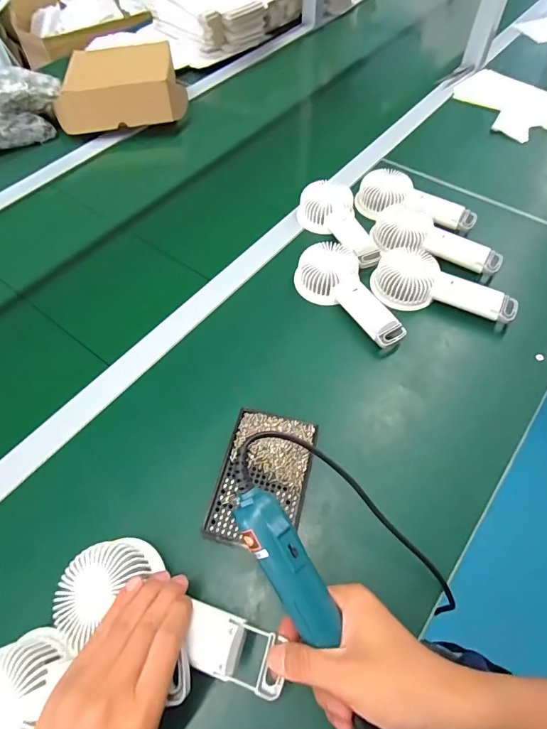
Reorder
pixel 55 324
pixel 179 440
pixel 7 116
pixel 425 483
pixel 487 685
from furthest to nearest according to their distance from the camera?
1. pixel 7 116
2. pixel 55 324
3. pixel 179 440
4. pixel 425 483
5. pixel 487 685

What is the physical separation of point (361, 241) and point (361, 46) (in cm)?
139.9

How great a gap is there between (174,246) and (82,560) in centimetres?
46.0

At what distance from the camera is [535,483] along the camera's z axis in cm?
115.4

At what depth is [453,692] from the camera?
0.852 ft

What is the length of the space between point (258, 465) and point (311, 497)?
63mm

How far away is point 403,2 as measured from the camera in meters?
1.451

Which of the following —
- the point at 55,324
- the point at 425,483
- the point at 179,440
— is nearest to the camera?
the point at 425,483

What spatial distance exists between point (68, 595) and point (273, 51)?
1.232 meters

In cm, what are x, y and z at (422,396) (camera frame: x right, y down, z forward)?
(17.6, 3.7, 47.7)

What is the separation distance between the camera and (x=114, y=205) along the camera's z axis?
2.294 feet

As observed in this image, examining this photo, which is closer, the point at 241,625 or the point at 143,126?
the point at 241,625

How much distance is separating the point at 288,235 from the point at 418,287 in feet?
0.716

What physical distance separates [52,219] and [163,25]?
0.706 metres

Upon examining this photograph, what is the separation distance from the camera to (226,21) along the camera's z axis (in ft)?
2.919

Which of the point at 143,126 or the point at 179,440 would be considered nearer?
the point at 179,440

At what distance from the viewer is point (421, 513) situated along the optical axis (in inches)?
16.15

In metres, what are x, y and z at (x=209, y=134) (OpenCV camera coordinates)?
(-0.136, -0.490, 0.859)

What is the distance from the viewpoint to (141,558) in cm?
35.2

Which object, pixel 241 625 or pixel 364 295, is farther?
pixel 364 295

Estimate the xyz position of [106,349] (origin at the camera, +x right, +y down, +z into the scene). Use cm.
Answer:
(-22.1, -1.9, 53.5)

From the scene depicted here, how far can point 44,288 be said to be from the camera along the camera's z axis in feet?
1.923

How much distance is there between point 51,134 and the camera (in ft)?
2.597
